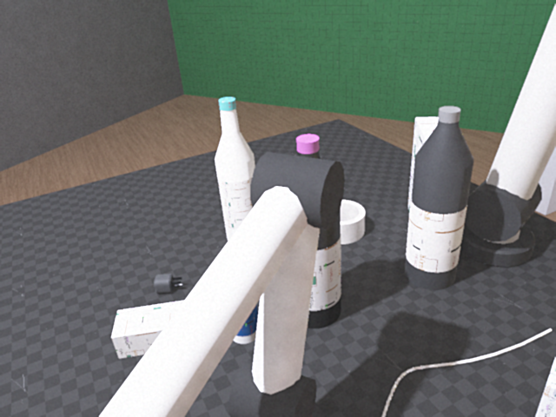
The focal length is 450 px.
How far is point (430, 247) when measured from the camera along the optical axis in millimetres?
751

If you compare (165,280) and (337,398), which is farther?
(165,280)

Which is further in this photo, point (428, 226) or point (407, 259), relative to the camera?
point (407, 259)

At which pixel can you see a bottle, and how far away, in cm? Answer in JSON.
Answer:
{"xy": [234, 168], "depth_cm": 86.3}

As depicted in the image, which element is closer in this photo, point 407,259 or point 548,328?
point 548,328

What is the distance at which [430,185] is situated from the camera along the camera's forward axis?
0.700 meters

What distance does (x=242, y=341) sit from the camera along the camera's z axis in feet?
2.351

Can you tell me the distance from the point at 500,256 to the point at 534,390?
269mm

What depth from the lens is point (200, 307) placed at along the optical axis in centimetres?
37.8

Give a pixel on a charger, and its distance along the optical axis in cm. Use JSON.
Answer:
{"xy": [166, 283], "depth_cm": 82.1}

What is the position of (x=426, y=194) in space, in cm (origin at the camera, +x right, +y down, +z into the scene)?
(23.3, -2.2, 71.0)

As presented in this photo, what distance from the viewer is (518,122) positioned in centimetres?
72.8

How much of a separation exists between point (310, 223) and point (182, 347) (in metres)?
0.175

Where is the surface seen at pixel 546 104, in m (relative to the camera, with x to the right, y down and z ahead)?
(0.406, -0.157, 0.685)

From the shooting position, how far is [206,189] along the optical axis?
118.6 centimetres

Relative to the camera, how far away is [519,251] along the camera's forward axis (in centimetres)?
81.6

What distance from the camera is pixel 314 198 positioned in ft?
1.432

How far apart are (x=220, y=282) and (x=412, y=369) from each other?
39.1 cm

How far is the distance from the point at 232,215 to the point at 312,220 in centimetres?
48.5
